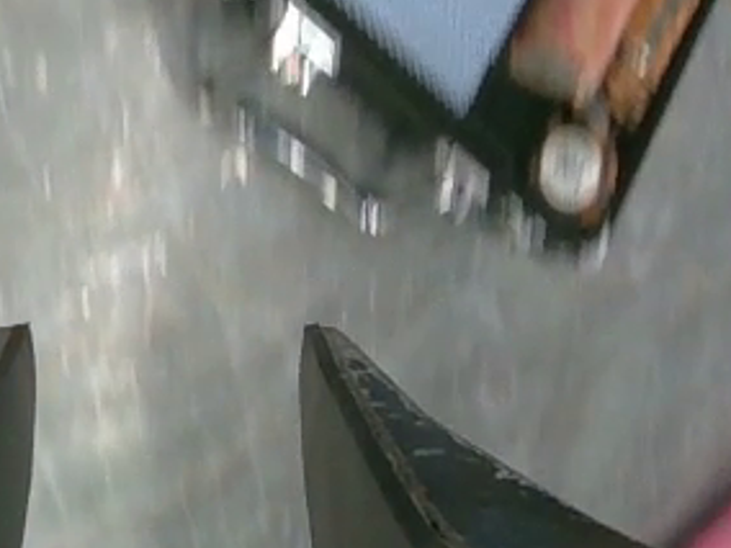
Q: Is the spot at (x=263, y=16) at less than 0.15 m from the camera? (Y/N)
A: N
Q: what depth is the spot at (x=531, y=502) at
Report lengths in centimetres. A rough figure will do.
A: 9 cm from the camera.
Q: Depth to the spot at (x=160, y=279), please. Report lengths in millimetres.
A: Estimated at 363 mm.
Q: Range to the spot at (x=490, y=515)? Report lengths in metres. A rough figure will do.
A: I'd say 0.09 m.
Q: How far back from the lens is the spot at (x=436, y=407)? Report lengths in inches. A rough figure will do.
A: Roughly 19 in from the viewpoint.
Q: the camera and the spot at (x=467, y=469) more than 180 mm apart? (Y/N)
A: N
